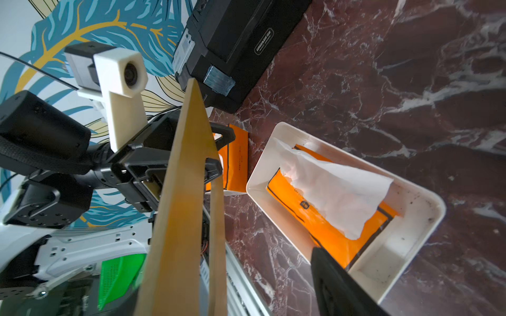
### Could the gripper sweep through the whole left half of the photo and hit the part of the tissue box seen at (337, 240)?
no

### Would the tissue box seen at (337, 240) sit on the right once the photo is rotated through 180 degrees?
no

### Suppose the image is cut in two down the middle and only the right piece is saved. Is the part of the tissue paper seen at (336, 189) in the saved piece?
yes

